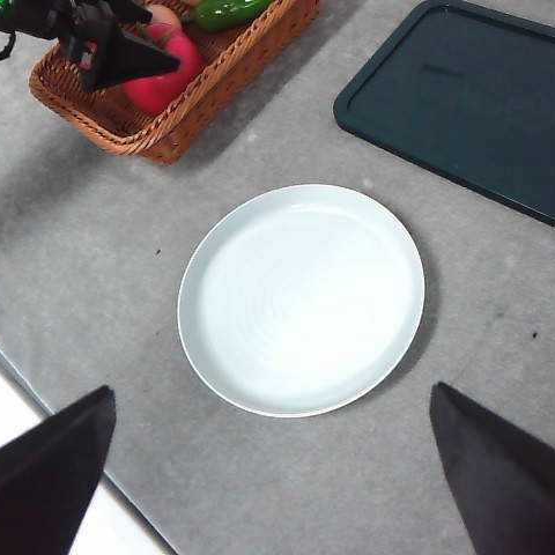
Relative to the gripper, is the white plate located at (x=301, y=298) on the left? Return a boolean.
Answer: false
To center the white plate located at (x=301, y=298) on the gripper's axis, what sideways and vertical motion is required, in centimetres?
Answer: right 2.1 / down 8.7
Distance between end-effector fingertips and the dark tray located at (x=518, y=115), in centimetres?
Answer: 37.8
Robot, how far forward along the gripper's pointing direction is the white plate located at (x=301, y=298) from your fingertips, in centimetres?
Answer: 25.7
